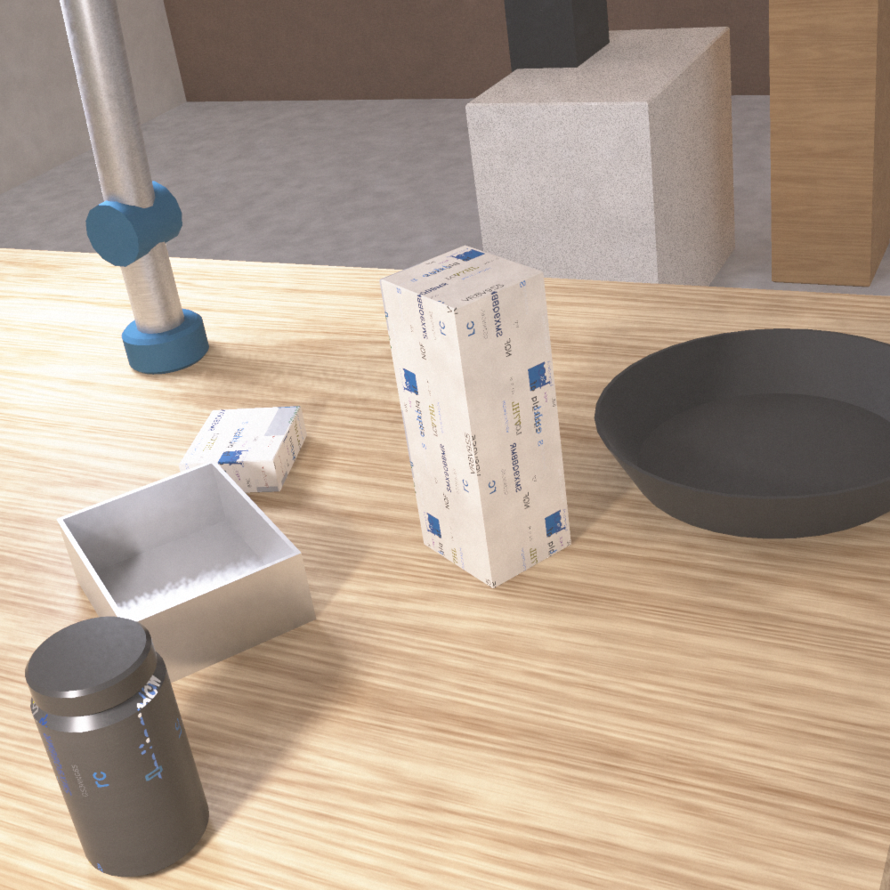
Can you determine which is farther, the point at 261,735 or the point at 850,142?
the point at 850,142

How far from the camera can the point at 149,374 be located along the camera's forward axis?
116.4 cm

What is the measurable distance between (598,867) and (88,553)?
0.432 meters

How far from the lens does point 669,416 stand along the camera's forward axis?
0.958 meters

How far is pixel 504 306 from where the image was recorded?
28.98 inches

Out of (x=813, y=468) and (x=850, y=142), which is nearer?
(x=813, y=468)

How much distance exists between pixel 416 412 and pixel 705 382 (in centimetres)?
27.8

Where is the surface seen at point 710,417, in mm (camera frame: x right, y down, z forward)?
(196, -20, 951)

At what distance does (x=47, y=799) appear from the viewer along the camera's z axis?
0.694 meters

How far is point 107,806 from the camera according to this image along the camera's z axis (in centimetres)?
60.7

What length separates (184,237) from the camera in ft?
11.504

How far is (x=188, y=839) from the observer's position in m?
0.637

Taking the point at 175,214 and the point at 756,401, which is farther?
the point at 175,214

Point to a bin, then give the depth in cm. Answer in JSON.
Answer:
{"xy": [186, 558], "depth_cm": 88.1}

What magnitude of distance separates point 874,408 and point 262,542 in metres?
0.444

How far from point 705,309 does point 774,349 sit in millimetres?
165

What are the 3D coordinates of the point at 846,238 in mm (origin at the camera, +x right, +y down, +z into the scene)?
(812, -418, 2608)

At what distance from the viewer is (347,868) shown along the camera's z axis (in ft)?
2.047
